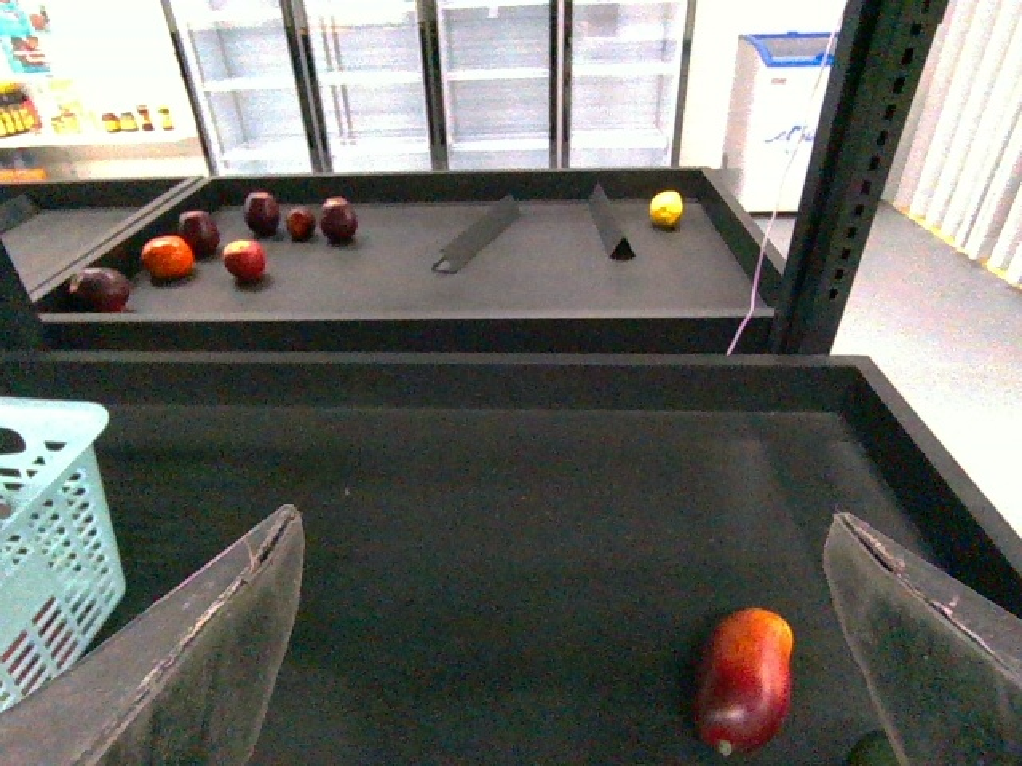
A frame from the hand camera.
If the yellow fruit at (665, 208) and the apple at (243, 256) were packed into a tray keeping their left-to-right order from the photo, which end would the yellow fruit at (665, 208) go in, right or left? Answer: Right.
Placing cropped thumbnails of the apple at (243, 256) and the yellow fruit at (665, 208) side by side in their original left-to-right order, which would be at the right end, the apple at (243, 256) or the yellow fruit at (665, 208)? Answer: The yellow fruit.
